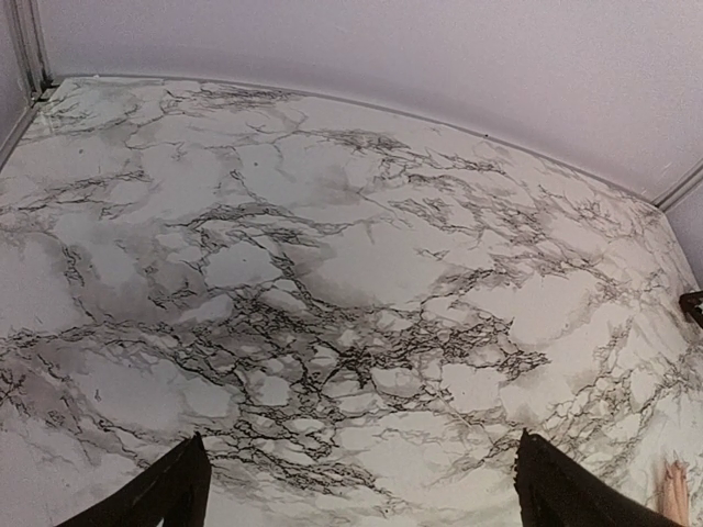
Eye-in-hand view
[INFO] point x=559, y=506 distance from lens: 2.6 inches
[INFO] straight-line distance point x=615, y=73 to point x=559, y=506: 23.4 inches
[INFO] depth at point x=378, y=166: 14.9 inches
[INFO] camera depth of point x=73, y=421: 7.0 inches
